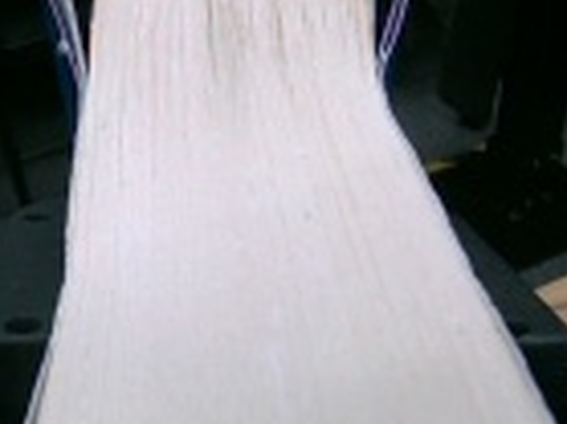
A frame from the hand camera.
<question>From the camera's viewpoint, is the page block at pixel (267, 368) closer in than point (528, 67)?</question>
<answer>yes</answer>
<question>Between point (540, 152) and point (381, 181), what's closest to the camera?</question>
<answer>point (381, 181)</answer>
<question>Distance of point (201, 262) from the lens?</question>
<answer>8.7 cm</answer>
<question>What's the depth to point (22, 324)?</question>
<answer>8.4 cm</answer>
